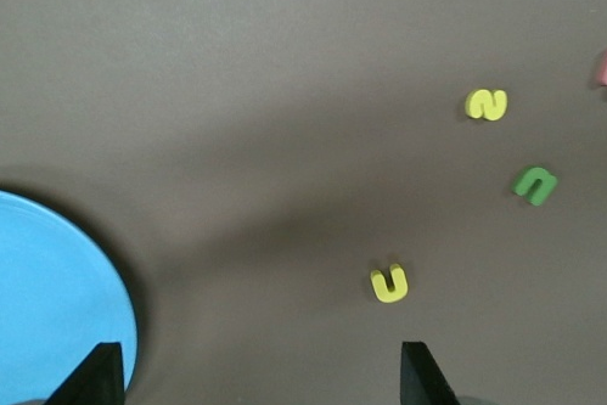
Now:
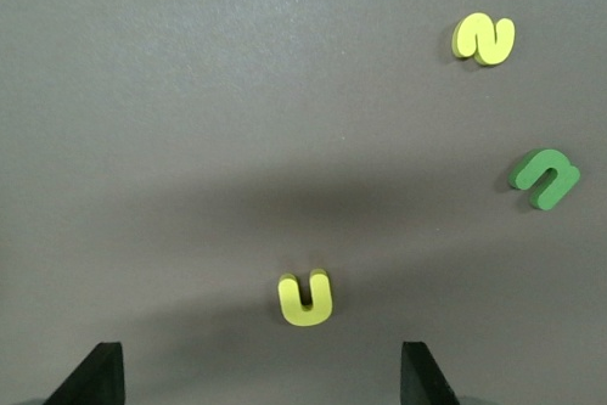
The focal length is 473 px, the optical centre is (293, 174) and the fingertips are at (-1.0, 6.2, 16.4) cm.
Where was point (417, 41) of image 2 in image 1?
[441, 109]
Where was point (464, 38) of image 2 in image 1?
[473, 106]
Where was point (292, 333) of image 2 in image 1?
[381, 307]
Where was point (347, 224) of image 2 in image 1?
[410, 233]
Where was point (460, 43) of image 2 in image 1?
[471, 110]
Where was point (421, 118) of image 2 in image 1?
[450, 158]
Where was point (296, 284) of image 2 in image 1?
[382, 276]
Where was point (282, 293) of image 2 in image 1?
[374, 283]
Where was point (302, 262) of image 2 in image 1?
[383, 261]
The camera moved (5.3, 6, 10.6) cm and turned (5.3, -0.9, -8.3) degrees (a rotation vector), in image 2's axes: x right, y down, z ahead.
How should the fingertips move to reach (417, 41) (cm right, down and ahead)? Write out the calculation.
Same point in image 1: (441, 109)
Lens distortion: small
Without the rotation = (441, 109) rotated by (-5.3, 0.9, 8.3) degrees = (453, 175)
Shift in y = 175 - 41 = 134 px
Pixels from centre = 175 - 174 = 1 px
Depth = (focal length * move down - pixels from centre * move ahead) / shift = (473 * 6 - 1 * 10.6) / 134 = (2838 - 10.6) / 134 = 2827.4 / 134 = 21.1 cm
Right of the camera = (x - centre x) * depth / focal length = (417 - 293) * 21.1 / 473 = 5.5 cm
Down from the camera = (y - centre y) * depth / focal length = (41 - 174) * 21.1 / 473 = -5.9 cm
Offset = (right, down, depth) - fingertips = (5.5, -5.9, 21.1) - (-1.0, 6.2, 16.4) = (6.5, -12.1, 4.7) cm
Between the fingers? no
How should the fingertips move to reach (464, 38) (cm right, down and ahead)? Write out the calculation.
Same point in image 1: (473, 106)
Lens distortion: small
Without the rotation = (473, 106) rotated by (-5.3, 0.9, 8.3) degrees = (485, 177)
Shift in y = 177 - 38 = 139 px
Pixels from centre = 177 - 174 = 3 px
Depth = (focal length * move down - pixels from centre * move ahead) / shift = (473 * 6 - 3 * 10.6) / 139 = (2838 - 31.8) / 139 = 2806.2 / 139 = 20.2 cm
Right of the camera = (x - centre x) * depth / focal length = (464 - 293) * 20.2 / 473 = 7.3 cm
Down from the camera = (y - centre y) * depth / focal length = (38 - 174) * 20.2 / 473 = -5.8 cm
Offset = (right, down, depth) - fingertips = (7.3, -5.8, 20.2) - (-1.0, 6.2, 16.4) = (8.3, -12.0, 3.8) cm
Between the fingers? no
